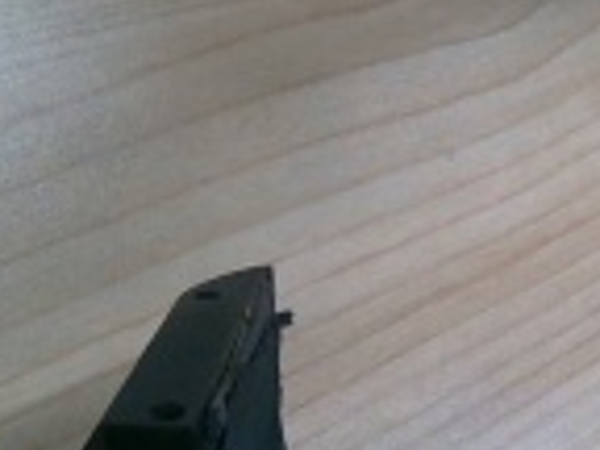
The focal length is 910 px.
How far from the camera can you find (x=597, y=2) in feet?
0.566

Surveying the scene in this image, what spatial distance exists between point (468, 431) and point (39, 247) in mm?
76

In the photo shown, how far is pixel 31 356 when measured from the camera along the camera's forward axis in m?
0.124

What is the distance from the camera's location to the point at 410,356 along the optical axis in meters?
0.148

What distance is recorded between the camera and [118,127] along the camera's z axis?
13.2cm

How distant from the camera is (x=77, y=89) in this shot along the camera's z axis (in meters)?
0.131

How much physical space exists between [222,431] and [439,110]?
91 millimetres

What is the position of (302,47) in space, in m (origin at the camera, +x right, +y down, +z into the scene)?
(0.001, -0.027, 0.145)

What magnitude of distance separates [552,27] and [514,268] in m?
0.045

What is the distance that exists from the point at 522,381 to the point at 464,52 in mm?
59

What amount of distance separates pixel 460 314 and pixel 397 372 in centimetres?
1.6

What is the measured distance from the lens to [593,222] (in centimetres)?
16.7

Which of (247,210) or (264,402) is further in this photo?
(247,210)

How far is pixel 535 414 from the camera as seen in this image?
0.517 feet

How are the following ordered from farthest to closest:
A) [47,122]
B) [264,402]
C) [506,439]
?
[506,439] → [47,122] → [264,402]

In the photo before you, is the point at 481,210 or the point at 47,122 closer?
the point at 47,122

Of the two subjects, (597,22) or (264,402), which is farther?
(597,22)

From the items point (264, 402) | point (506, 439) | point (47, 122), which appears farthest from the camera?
point (506, 439)

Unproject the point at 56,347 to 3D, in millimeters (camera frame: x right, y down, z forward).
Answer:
(-33, 17, 126)

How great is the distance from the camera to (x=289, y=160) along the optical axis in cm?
14.3

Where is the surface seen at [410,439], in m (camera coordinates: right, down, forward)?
(0.018, 0.036, 0.147)

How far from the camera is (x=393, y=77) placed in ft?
0.498
